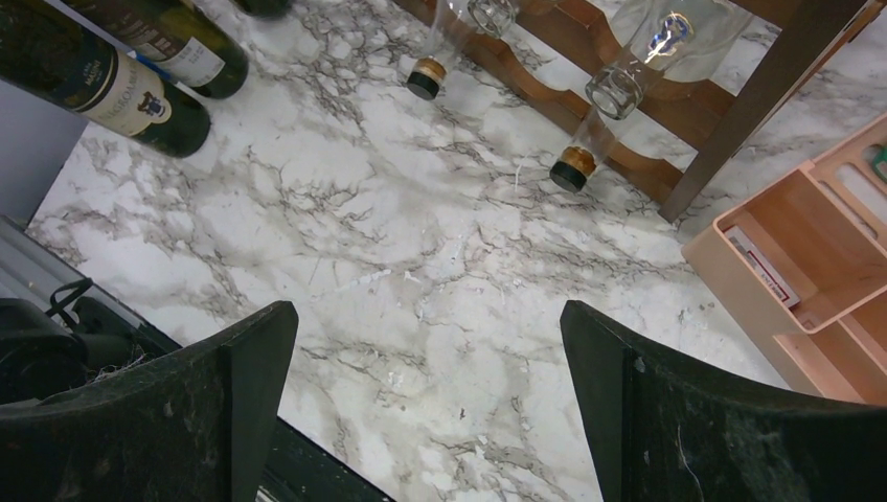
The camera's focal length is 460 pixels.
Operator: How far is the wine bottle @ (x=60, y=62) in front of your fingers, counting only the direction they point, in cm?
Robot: Close to 27.5 cm.
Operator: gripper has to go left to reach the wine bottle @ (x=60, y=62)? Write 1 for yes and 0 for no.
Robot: 1
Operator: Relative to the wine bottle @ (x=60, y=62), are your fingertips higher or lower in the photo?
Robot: The fingertips are lower in the photo.
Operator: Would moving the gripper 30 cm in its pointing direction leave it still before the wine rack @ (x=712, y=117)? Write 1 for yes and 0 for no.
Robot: 0
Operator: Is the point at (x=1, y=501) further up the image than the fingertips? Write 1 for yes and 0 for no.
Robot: 0.
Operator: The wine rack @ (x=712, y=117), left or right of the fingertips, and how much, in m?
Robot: For the wine rack @ (x=712, y=117): 0.145 m right.
